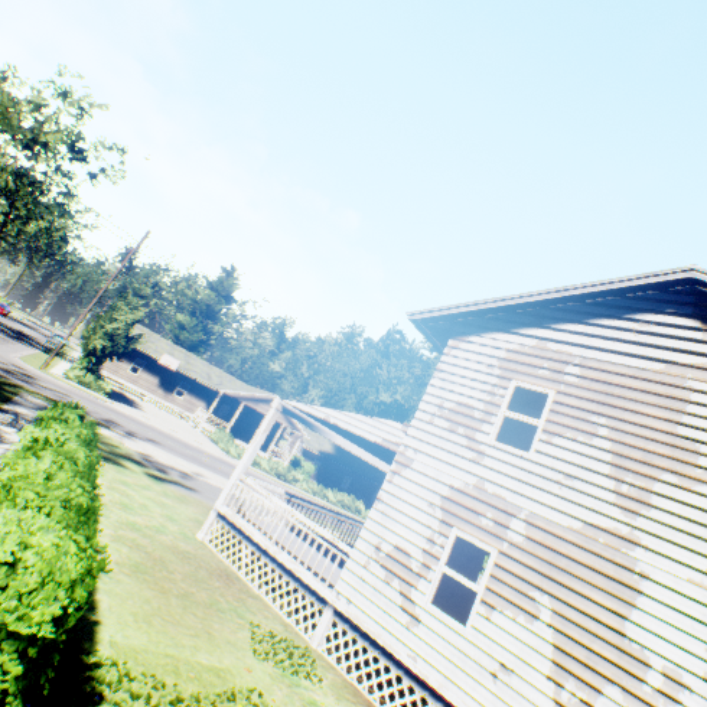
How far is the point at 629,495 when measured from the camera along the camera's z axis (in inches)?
331

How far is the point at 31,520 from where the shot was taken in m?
4.87

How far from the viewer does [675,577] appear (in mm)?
7547

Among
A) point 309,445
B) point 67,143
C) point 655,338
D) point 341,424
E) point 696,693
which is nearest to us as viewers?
point 696,693

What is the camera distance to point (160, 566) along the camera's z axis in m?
10.7

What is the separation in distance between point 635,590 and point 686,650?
925 millimetres

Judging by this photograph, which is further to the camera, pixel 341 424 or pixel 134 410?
pixel 134 410

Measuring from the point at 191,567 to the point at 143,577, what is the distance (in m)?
1.92

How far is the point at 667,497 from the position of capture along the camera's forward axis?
8060 mm

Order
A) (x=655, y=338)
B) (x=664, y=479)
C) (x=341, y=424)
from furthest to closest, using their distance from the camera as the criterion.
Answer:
(x=341, y=424) > (x=655, y=338) > (x=664, y=479)

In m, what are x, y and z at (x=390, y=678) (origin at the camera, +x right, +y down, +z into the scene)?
(0.89, 7.25, 11.06)

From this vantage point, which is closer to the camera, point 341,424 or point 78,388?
point 341,424

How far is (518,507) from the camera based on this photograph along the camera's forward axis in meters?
9.43

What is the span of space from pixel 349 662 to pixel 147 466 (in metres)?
13.0

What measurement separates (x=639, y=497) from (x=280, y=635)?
7.70 meters

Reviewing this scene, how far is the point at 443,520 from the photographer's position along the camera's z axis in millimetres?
10198

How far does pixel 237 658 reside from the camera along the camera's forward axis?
8531 mm

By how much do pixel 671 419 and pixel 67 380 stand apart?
118ft

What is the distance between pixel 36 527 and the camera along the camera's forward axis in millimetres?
4685

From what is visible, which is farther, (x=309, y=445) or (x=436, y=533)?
(x=309, y=445)

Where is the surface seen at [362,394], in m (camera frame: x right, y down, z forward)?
(1.21, 4.29, 50.56)

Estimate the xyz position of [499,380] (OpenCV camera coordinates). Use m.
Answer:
(3.53, 0.62, 10.92)

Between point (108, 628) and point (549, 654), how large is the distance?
703cm
